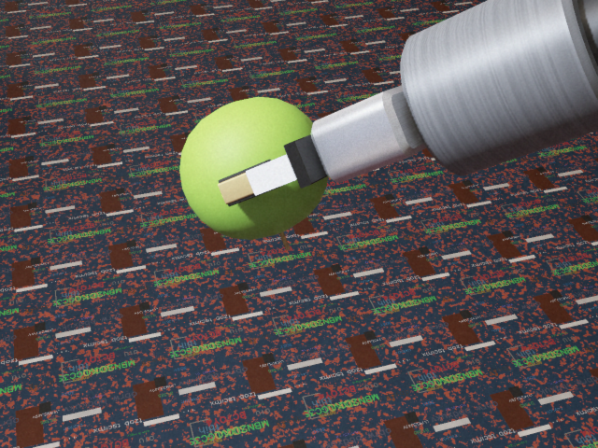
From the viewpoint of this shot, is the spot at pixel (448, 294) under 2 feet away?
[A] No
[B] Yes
A

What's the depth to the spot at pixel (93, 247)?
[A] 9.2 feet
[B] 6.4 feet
B

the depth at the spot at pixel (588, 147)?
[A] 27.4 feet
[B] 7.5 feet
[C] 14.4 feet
B

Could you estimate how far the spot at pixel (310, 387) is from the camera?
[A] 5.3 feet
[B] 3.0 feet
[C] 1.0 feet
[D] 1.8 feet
A

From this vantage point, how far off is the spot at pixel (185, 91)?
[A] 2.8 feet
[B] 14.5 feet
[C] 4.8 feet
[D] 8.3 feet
D

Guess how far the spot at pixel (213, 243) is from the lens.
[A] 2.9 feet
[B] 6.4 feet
B

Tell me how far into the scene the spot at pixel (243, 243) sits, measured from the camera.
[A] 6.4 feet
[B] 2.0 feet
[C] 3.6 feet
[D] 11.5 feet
A

